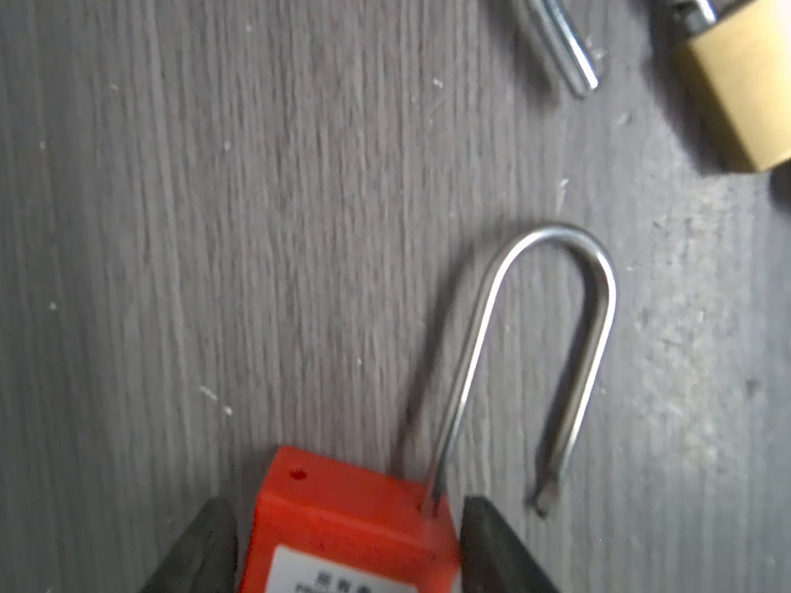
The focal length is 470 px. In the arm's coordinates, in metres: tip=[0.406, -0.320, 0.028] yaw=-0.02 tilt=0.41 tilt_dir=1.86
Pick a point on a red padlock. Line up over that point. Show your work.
Red padlock: at (353, 547)
Going straight down, the gripper lands at: (341, 530)
Error right in the image ≈ 0.004 m
Error up in the image ≈ 0.003 m
Image right, in the arm's axes = (cos(yaw), sin(yaw)) = (cos(-0.02), sin(-0.02)) = (1.000, -0.020)
Image up, in the arm's axes = (-sin(yaw), cos(yaw)) = (0.020, 1.000)
Move = error right × image right + error up × image up = 0.004 × (1.000, -0.020) + 0.003 × (0.020, 1.000) = (0.004, 0.003) m
New position = tip + move = (0.406, -0.320) + (0.004, 0.003) = (0.410, -0.317) m
Distance to move = √(0.004² + 0.003²) = 0.005 m
Already lined up (within 0.02 m)? 0.005 < 0.02, so yes
